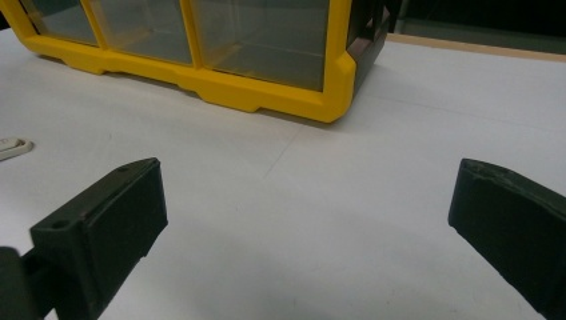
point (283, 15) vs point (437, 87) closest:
point (283, 15)
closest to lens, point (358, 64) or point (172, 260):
point (172, 260)
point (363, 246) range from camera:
14.9 centimeters
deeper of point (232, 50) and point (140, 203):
point (232, 50)
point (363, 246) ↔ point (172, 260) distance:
9.7 centimeters
